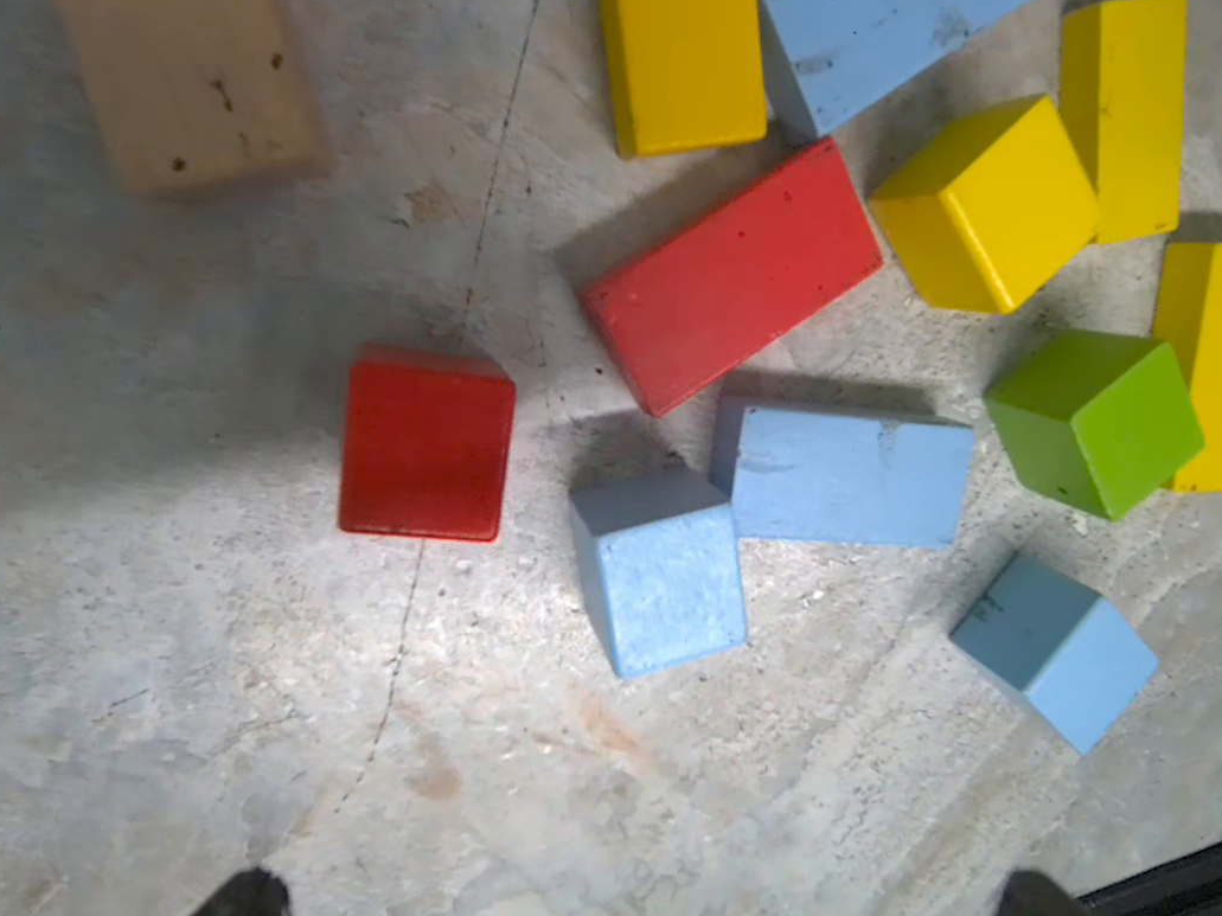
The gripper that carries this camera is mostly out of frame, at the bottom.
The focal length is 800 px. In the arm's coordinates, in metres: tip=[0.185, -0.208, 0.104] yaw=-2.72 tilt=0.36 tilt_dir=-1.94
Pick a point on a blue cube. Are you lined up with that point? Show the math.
Blue cube: pixel (660, 572)
Going straight down, the gripper lands at: (529, 588)
Offset right in the picture ≈ 0.022 m
Offset up in the picture ≈ 0.013 m
Picture right, in the arm's axes = (cos(yaw), sin(yaw)) = (cos(-2.72), sin(-2.72)) = (-0.912, -0.409)
Picture up, in the arm's axes = (-sin(yaw), cos(yaw)) = (0.409, -0.912)
Move = offset right × picture right + offset up × picture up = 0.022 × (-0.912, -0.409) + 0.013 × (0.409, -0.912) = (-0.015, -0.021) m
Target = tip + move = (0.185, -0.208) + (-0.015, -0.021) = (0.170, -0.229) m
Distance to move = √((-0.015)² + (-0.021)²) = 0.026 m
Lined up (within 0.02 m)? 0.026 ≥ 0.02, so no
